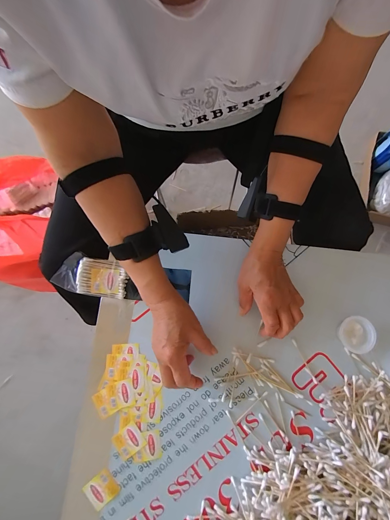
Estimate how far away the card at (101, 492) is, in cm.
35.7
